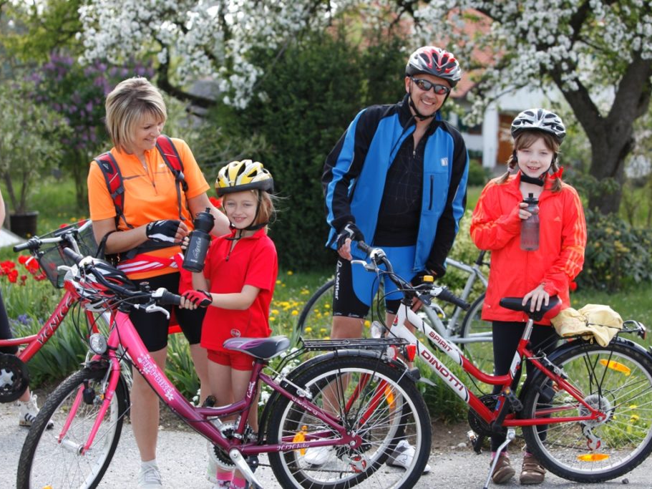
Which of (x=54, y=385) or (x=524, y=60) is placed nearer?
(x=54, y=385)

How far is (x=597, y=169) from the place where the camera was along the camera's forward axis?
11.2m

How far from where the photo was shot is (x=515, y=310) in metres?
3.97

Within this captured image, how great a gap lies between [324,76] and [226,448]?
21.0 feet

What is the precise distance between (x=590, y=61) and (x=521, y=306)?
10.5m

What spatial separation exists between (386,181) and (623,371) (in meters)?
1.48

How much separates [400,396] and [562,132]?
1.45 m

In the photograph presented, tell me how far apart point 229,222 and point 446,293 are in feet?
3.42

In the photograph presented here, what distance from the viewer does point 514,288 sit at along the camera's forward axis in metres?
4.07

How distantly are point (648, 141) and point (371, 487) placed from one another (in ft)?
38.2

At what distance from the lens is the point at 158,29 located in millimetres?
10965

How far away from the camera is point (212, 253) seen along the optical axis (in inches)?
148

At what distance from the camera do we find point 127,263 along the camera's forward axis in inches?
148

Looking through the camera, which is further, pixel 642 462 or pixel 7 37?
pixel 7 37

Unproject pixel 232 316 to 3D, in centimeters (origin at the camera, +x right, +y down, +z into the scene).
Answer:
(-41, 32, 372)

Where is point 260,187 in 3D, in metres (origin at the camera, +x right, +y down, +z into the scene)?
(-0.29, -0.25, 3.69)

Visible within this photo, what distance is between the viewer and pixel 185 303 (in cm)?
341

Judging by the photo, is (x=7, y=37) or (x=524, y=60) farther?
(x=7, y=37)

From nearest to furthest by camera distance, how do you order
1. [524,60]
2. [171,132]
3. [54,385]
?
1. [54,385]
2. [524,60]
3. [171,132]

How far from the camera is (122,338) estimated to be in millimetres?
3583

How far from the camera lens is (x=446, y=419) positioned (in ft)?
16.3

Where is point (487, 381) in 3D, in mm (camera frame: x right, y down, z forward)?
(783, 665, 4106)

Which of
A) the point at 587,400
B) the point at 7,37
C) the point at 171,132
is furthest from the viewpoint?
the point at 7,37
